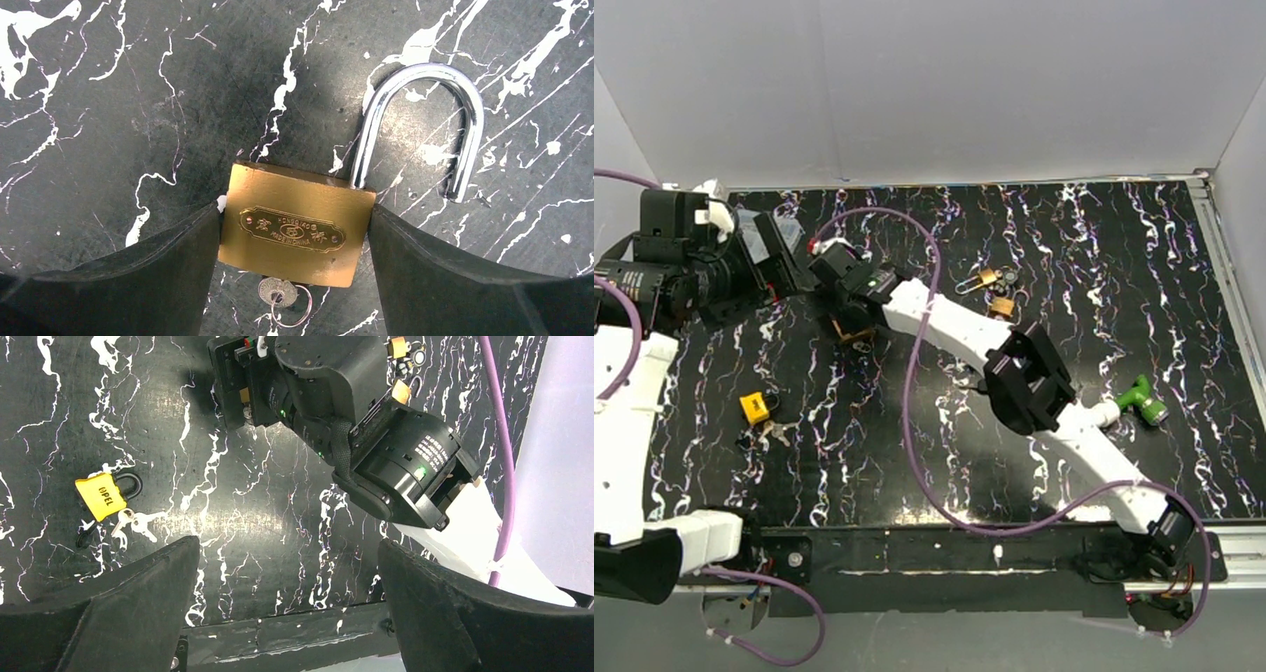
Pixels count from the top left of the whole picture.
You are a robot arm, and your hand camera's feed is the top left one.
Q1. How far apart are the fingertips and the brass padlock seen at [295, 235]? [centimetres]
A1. 1.8

